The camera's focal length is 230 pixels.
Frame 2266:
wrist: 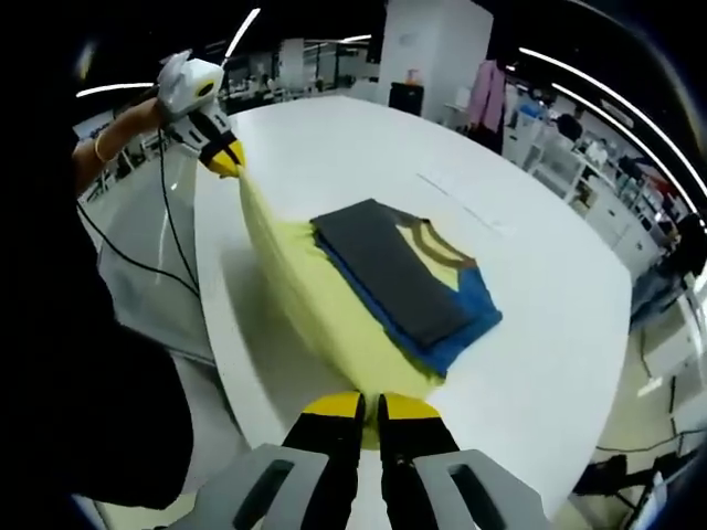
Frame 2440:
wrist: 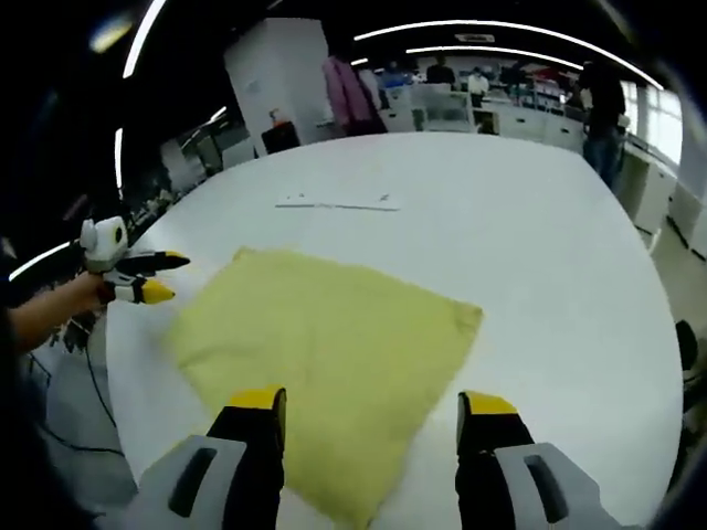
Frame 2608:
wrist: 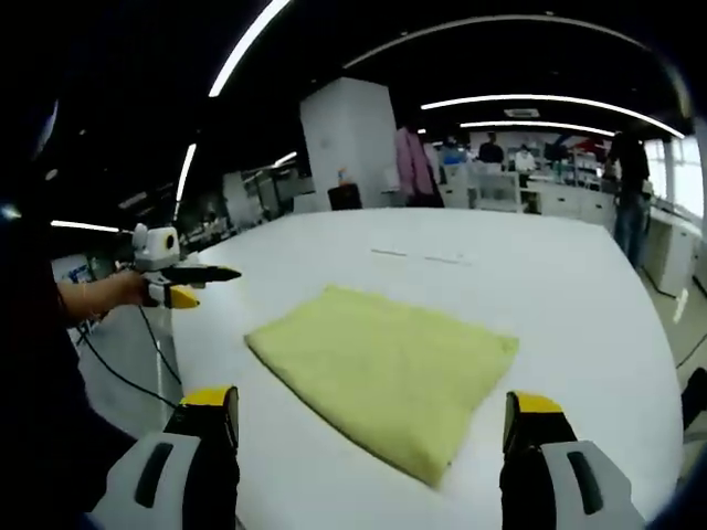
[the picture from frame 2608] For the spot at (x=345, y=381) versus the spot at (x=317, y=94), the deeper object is the spot at (x=317, y=94).
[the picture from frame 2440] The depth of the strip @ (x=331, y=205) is 40.5 cm.
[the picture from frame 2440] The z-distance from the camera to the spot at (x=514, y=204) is 29.7 cm.
